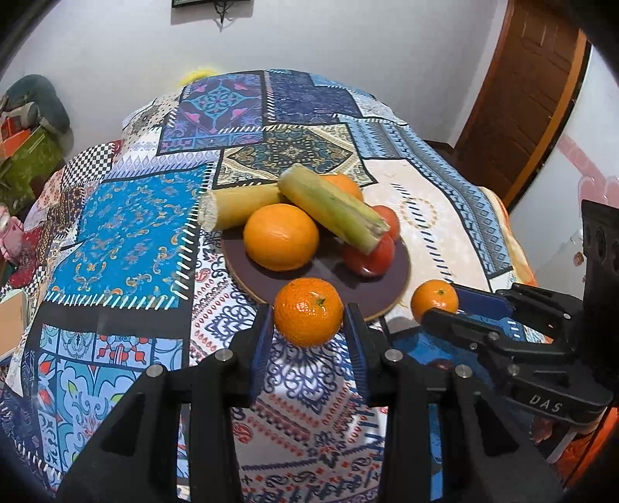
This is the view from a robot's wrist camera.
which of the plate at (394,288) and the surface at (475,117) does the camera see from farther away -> The surface at (475,117)
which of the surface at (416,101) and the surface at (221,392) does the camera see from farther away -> The surface at (416,101)
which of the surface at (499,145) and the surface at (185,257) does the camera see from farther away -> The surface at (499,145)
